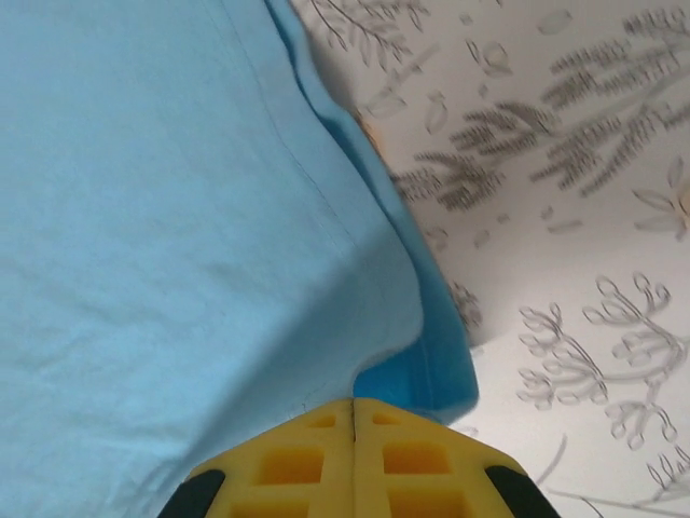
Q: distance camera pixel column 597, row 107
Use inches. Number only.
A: 4.5
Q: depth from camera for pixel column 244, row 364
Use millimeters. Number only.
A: 178
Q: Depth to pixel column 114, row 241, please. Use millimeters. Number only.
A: 195
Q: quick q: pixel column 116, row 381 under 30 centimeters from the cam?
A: Yes
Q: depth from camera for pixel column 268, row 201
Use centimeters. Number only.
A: 15.9
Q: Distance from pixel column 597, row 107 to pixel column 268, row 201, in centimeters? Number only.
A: 11.0
